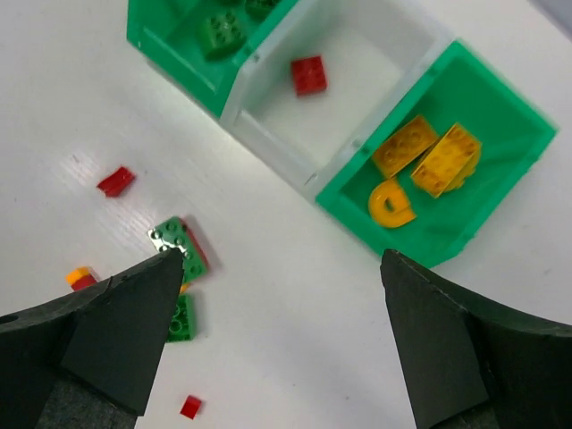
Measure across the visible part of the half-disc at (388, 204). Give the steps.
Actual size ≈ 4.6 cm
Opposite edges: (379, 186), (399, 226)
Size in pixels = √((399 - 379)² + (226 - 186)²) = 45 px
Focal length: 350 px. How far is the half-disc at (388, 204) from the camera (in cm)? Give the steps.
Distance from the camera = focal length × actual size / size in pixels = 350 × 4.6 / 45 = 35.8 cm
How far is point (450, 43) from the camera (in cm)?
29.5
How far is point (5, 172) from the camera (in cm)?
36.9
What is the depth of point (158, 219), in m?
0.370
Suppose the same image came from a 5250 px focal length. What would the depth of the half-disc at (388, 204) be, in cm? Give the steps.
Distance from the camera = focal length × actual size / size in pixels = 5250 × 4.6 / 45 = 536.7 cm
